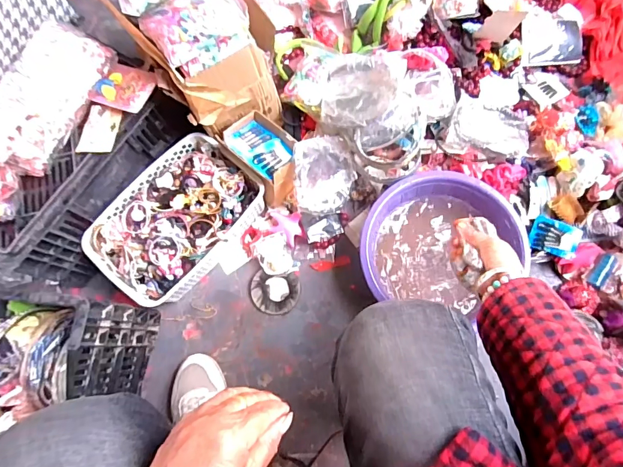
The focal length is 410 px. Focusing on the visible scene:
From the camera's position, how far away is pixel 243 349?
0.777m

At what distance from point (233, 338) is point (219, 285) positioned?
0.104 metres

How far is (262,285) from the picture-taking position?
2.611ft

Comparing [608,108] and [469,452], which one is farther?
[608,108]

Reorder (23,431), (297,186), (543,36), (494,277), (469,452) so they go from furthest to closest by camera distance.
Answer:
(543,36)
(297,186)
(494,277)
(23,431)
(469,452)

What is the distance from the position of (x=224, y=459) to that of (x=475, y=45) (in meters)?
0.880

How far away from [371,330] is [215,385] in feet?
1.556

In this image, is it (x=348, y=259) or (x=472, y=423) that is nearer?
(x=472, y=423)

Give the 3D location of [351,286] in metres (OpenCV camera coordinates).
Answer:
(0.081, 0.106, 0.801)

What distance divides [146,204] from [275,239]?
0.235m

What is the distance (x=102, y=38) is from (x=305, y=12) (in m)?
0.477

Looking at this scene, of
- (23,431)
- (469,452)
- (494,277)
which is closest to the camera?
(469,452)

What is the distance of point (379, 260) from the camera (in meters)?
0.750

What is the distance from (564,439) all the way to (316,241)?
552mm

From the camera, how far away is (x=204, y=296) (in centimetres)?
80.8

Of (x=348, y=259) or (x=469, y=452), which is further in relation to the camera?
(x=348, y=259)

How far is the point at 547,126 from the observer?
2.506ft

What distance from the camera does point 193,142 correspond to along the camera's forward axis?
0.809m

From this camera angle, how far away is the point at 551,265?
775mm

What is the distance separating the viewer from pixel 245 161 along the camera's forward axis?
2.388 ft

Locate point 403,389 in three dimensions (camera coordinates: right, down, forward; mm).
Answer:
(74, 125, 317)

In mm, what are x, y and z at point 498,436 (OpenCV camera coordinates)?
(154, 168, 319)

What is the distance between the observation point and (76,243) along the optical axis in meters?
0.763
